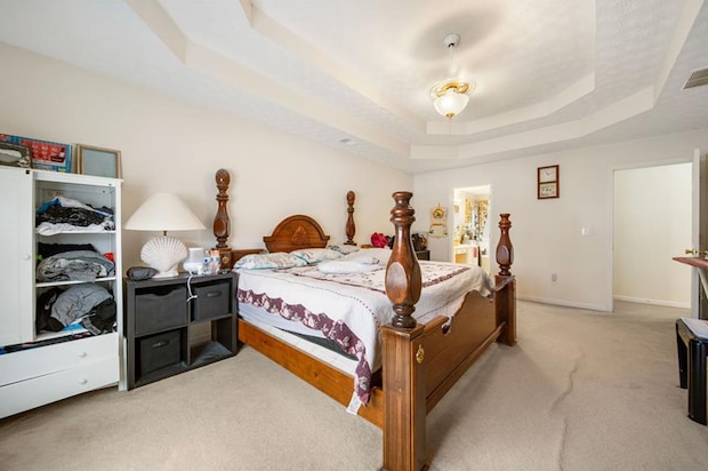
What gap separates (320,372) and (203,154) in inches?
93.5

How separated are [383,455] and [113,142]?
9.63 feet

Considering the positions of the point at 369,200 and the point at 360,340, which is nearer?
the point at 360,340

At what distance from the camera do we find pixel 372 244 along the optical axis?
15.6 ft

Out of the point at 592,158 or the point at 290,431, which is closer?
the point at 290,431

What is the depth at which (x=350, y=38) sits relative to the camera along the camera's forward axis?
2243 mm

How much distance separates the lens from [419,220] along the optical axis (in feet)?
18.8

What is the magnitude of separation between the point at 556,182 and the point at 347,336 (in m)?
4.38

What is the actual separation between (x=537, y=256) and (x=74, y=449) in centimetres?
538

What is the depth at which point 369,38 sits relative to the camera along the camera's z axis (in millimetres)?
2249

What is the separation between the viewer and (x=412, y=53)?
8.01ft

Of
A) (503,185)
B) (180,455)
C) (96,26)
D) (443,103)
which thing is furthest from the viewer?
(503,185)

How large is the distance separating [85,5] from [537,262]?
220 inches

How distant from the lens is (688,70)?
2.17m

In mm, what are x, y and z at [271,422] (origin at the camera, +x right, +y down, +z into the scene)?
(-482, 1085, 1607)

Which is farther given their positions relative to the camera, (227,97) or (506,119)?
(506,119)

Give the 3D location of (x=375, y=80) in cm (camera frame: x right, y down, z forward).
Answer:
(21, -156, 286)

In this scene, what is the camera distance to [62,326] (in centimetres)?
174

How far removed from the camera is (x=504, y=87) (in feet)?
10.0

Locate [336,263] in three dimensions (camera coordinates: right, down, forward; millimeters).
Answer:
(-161, 253, 2507)

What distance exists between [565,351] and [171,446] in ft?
10.2

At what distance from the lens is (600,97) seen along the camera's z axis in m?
3.01

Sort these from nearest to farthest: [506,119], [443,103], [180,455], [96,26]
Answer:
[180,455], [96,26], [443,103], [506,119]
